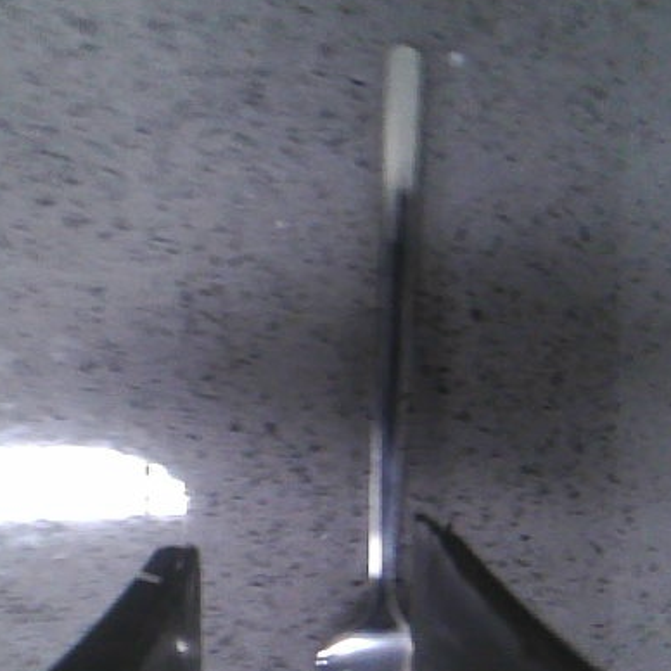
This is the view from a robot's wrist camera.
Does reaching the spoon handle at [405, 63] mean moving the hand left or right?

right

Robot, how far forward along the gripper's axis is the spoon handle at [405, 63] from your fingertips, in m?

roughly 0.126 metres

